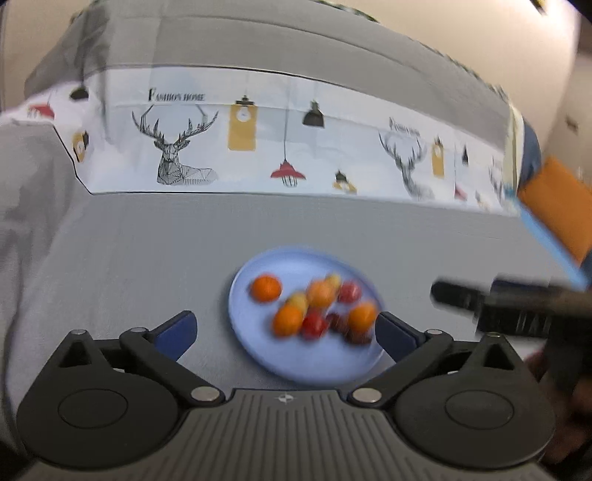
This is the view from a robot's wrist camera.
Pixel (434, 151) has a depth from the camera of 760mm.
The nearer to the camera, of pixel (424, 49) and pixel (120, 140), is pixel (120, 140).
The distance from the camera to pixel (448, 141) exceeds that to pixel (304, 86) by 193mm.
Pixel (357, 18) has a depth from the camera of 536mm.
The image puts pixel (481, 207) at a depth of 819mm.
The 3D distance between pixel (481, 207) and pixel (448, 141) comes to 274mm.
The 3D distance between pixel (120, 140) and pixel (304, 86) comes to 441mm.
